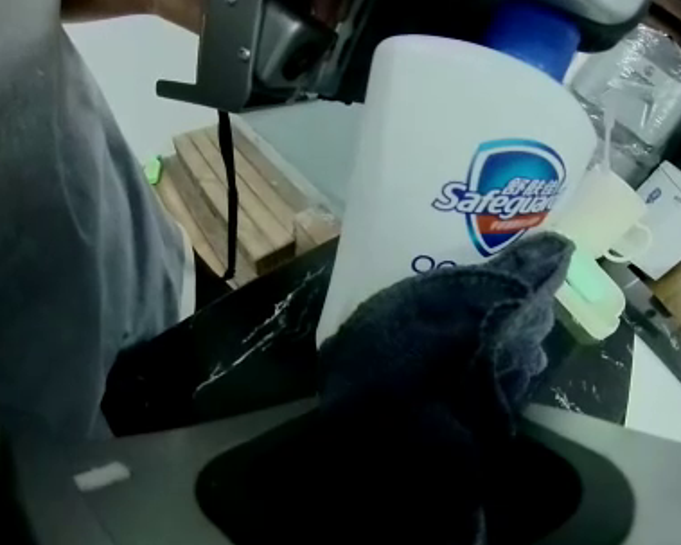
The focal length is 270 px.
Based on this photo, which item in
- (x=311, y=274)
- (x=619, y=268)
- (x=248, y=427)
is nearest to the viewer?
(x=248, y=427)

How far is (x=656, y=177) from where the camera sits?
1.663 feet

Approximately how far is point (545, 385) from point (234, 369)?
8.41 inches

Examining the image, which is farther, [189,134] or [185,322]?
[189,134]

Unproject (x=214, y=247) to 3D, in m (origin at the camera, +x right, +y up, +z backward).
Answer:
(-0.541, 0.103, -1.173)

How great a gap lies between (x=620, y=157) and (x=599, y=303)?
1123 mm

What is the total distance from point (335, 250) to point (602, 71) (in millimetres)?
1331

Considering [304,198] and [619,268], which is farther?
[304,198]

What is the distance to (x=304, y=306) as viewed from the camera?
178 millimetres

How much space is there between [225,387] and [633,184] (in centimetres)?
143.4

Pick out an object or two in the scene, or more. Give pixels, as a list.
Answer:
- bunched dark cloth (423, 423)

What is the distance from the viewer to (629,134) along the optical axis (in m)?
0.603

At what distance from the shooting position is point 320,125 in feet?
4.227

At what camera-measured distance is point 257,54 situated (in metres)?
0.087

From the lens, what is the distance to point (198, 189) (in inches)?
52.06

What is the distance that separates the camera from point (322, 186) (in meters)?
1.276

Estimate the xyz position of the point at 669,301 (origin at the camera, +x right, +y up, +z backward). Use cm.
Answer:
(98.7, -10.6, -44.4)

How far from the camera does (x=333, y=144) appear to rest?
4.099ft
